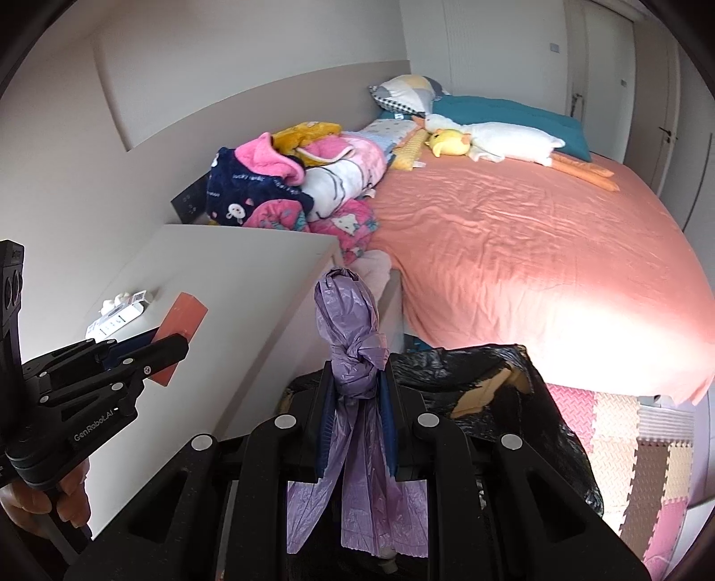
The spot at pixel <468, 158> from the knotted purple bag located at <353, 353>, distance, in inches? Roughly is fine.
51
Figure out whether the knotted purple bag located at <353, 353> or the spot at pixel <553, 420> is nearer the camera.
knotted purple bag located at <353, 353>
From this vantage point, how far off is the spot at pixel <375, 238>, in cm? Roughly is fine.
76
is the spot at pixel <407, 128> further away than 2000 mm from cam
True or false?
false
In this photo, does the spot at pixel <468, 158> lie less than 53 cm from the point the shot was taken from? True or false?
false
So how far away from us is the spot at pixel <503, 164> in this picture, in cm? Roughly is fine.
103
